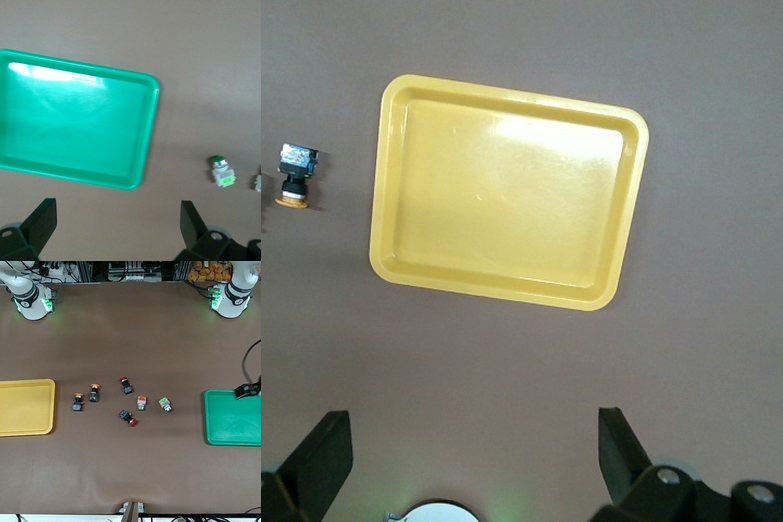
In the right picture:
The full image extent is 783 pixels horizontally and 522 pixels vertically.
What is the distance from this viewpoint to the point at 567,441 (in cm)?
64.4

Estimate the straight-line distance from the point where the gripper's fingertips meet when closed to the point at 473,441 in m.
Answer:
0.529

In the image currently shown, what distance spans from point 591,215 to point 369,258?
1.010 ft

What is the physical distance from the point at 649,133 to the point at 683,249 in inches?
6.31

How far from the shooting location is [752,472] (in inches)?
25.97

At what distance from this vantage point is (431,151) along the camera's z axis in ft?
1.788

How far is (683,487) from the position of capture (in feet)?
0.332

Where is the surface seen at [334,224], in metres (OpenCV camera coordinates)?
(-0.257, -0.050, 0.565)

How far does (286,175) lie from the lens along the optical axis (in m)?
0.550

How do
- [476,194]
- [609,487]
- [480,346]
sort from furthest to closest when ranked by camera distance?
[480,346], [476,194], [609,487]

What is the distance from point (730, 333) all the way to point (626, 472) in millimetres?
561

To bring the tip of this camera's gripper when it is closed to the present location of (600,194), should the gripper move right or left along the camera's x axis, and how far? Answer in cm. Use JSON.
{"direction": "right", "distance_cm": 12.0}

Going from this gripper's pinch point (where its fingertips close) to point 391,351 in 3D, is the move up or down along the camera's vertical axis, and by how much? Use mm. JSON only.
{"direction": "down", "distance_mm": 72}

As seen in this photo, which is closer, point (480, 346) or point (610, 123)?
point (610, 123)

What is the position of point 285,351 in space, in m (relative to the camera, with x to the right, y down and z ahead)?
(-0.351, 0.135, 0.605)

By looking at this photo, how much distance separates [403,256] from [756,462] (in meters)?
0.616

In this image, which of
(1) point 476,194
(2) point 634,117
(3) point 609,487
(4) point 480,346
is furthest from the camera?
(4) point 480,346

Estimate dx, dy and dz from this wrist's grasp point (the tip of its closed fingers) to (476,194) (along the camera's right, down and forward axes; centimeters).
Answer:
(-4.3, -14.9, 39.5)

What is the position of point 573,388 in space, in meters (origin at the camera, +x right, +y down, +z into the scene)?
(0.076, 0.188, 0.623)

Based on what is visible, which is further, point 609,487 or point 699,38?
point 699,38

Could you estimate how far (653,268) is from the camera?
1.917 feet

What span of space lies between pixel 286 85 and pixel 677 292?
0.587 metres

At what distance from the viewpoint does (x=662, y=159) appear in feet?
1.809

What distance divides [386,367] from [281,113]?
1.239 feet

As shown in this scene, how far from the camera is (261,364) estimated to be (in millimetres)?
609

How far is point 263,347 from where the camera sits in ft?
1.977
